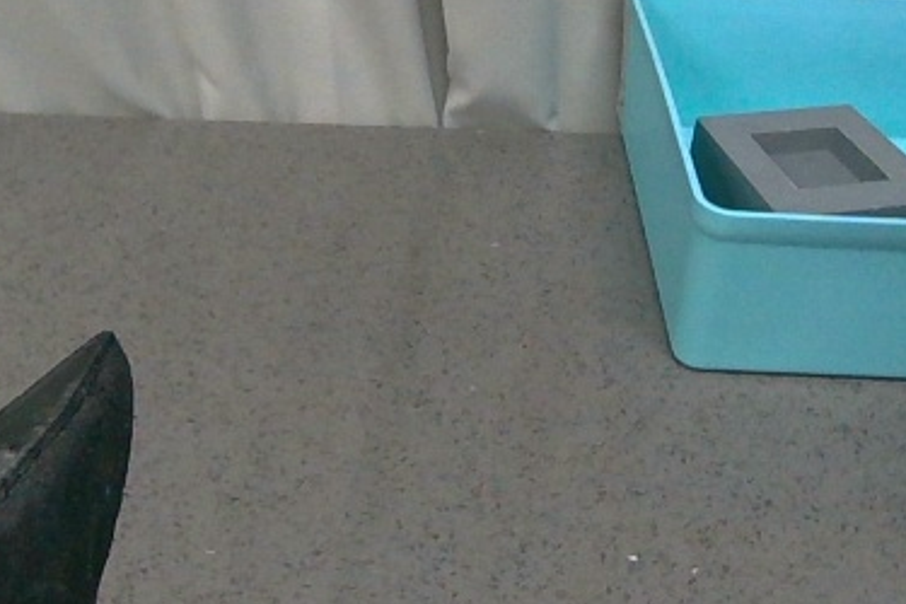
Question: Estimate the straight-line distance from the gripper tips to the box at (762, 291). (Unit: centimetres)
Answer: 35.7 centimetres.

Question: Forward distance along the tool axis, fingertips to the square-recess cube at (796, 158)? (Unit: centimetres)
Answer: 35.5 centimetres.

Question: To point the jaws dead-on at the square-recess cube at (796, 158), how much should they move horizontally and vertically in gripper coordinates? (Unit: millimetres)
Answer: Right: 178 millimetres and down: 171 millimetres.

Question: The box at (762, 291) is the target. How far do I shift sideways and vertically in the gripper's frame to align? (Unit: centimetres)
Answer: Right: 13.8 centimetres and down: 19.1 centimetres.

